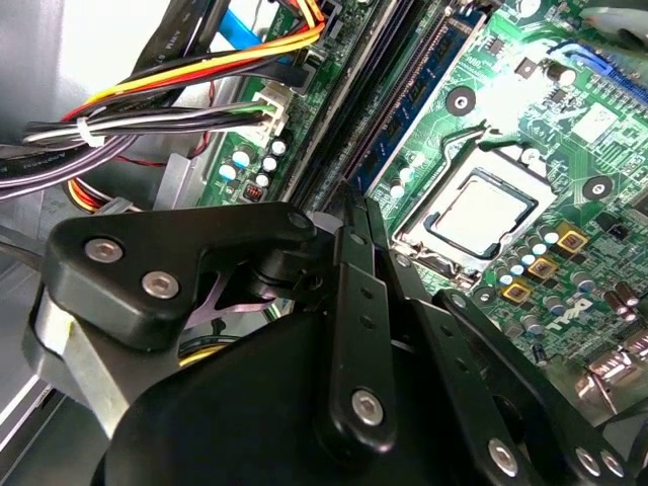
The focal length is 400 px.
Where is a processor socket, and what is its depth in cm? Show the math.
Location: (489, 196)
Edge pixels: (443, 258), (523, 149)
Span in the image = √((523 - 443)² + (258 - 149)²) = 135 px
Physical span ≈ 6.1 cm
Distance = focal length · physical span / span in the image = 400 · 6.1 / 135 = 18.1 cm
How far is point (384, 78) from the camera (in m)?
0.157
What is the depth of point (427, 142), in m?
0.172
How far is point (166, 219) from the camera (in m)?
0.093
